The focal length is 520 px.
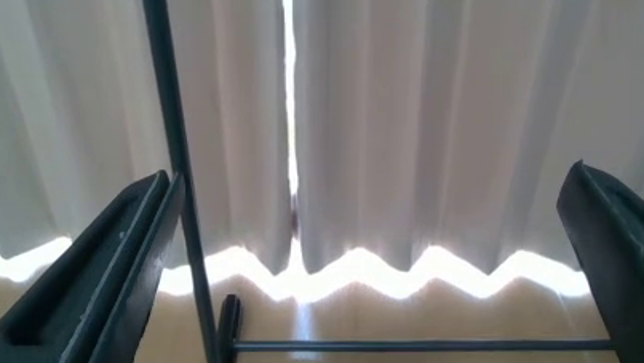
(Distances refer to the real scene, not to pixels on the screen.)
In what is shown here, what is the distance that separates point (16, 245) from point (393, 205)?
2.535ft

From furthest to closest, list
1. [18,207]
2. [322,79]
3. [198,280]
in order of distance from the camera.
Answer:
[18,207] > [322,79] > [198,280]

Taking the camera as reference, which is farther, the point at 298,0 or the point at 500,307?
the point at 500,307

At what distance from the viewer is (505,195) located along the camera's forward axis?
920 millimetres

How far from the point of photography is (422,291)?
0.98 m

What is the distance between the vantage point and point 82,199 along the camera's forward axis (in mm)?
1024

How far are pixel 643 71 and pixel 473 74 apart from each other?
0.866ft

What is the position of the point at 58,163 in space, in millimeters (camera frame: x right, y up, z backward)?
(-500, 33, -992)

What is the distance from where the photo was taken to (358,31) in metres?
0.80

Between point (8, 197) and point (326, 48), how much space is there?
0.69 m

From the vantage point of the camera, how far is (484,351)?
868 millimetres

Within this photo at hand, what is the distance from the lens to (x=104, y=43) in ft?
2.79

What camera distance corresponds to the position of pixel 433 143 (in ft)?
2.92

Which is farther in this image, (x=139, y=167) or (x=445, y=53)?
(x=139, y=167)

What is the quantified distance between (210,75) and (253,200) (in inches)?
9.73

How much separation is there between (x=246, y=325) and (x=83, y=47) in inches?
21.14

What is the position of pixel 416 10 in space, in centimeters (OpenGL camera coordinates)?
(13.8, 24.8, -76.2)

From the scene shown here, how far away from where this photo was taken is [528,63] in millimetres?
793

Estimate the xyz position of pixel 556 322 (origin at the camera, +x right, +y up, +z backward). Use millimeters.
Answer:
(428, -255, -918)

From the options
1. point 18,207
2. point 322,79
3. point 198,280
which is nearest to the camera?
point 198,280

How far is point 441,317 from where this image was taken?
36.50 inches

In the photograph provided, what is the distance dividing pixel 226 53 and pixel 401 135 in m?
0.32

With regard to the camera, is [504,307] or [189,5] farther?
[504,307]
